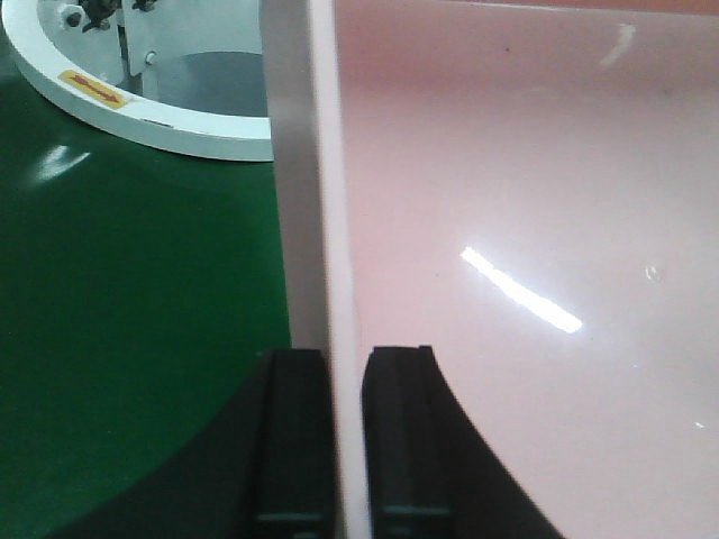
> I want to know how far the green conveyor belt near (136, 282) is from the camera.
480 millimetres
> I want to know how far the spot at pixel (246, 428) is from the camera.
84 millimetres
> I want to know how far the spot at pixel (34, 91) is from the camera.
632 millimetres
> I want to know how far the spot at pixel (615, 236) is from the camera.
234 millimetres
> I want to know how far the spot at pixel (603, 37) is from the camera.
238 millimetres
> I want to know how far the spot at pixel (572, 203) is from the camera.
232 millimetres
